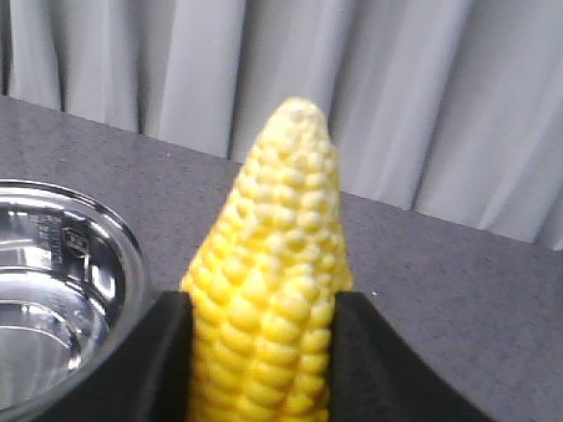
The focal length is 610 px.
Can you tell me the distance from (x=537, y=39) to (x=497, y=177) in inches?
6.63

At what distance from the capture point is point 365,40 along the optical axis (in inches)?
27.51

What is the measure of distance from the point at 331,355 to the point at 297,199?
1.08 inches

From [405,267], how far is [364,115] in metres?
0.197

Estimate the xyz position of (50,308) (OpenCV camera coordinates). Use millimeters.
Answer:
(-187, 79, 501)

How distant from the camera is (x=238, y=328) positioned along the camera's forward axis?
4.10 inches

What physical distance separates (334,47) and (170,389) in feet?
2.079

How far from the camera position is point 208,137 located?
31.17 inches

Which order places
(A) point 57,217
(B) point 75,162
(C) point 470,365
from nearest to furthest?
1. (A) point 57,217
2. (C) point 470,365
3. (B) point 75,162

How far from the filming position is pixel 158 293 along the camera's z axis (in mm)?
607

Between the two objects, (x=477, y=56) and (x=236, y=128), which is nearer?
(x=477, y=56)

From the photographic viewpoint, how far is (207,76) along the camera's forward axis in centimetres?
73.7

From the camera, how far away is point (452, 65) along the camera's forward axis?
66.9cm

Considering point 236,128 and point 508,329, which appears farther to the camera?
point 236,128

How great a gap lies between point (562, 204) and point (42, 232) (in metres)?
0.578

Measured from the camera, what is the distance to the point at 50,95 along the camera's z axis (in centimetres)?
81.1

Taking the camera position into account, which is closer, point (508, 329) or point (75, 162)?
point (508, 329)

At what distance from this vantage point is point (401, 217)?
2.406ft

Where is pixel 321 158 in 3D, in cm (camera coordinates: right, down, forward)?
(0.8, -1.0, 11.4)

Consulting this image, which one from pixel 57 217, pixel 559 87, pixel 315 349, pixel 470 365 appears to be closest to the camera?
pixel 315 349

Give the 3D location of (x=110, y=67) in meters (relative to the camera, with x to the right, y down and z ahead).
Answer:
(-0.215, -0.180, 0.762)

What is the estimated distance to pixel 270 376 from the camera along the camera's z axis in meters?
0.104

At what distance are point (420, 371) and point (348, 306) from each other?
0.068ft
